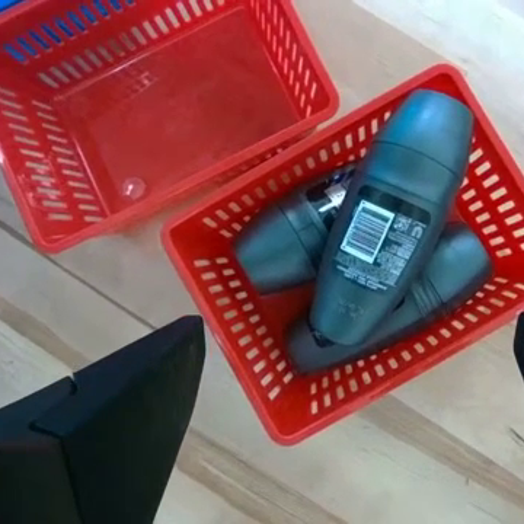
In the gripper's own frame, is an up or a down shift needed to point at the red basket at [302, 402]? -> Shift down.
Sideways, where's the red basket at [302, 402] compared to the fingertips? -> About 2.3 cm left.
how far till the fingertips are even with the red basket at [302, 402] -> 9.4 cm along the approach axis.
